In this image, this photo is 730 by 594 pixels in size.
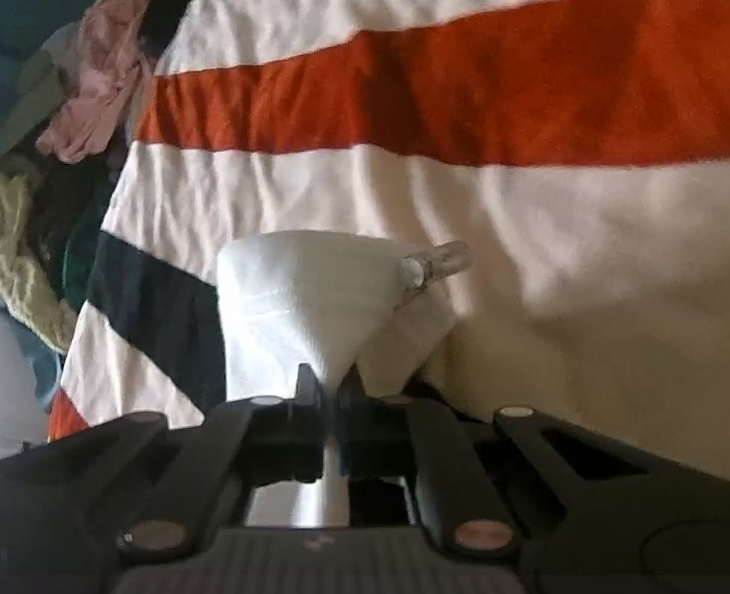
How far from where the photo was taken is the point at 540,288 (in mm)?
213

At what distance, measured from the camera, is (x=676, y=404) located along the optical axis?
6.23 inches

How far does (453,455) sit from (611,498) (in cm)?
2.5

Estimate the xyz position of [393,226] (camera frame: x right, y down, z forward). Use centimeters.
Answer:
(1.4, -3.4, 27.1)

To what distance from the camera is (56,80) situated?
1.213m

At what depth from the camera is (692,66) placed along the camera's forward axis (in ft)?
0.550

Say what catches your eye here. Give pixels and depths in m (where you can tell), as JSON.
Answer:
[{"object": "white garment", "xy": [306, 294]}, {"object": "striped bedspread", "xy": [577, 91], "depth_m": 0.212}]

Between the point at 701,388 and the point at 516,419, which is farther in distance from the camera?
the point at 701,388

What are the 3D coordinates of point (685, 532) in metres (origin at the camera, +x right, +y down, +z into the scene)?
(0.039, 0.029, 0.055)

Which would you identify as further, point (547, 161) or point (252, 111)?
point (252, 111)

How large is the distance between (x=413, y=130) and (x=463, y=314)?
0.353 feet

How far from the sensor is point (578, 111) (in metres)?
0.211

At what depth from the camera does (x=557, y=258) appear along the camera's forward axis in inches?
8.26

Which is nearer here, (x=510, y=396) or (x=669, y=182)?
(x=669, y=182)

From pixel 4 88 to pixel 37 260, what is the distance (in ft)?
2.136

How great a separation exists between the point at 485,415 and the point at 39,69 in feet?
5.094

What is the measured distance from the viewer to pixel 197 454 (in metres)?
0.078

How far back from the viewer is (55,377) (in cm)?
140.5
